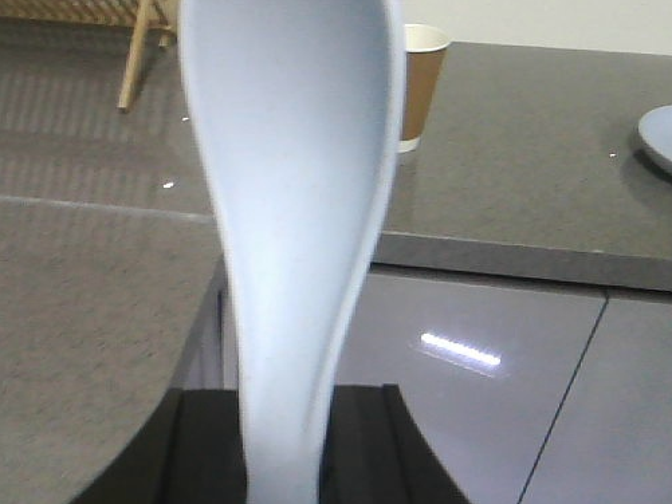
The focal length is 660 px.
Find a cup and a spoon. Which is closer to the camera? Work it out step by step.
Cup: pixel (427, 43), depth ≈ 78.9 cm
Spoon: pixel (293, 59), depth ≈ 10.8 cm
Comparison: 10.8 < 78.9
Closer to the camera: spoon
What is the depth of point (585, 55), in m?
1.084
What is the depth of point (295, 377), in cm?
10.5
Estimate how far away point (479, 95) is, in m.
0.954
